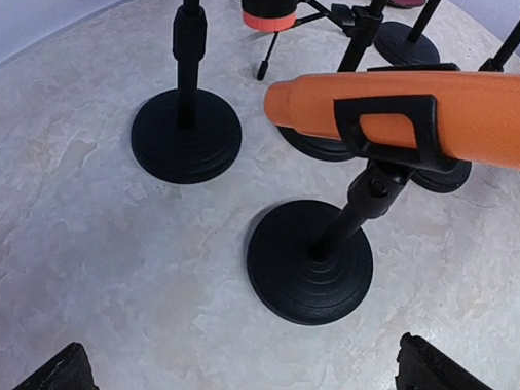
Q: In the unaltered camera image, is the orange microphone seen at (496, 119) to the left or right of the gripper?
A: Right
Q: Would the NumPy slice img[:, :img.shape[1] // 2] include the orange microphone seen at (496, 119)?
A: No
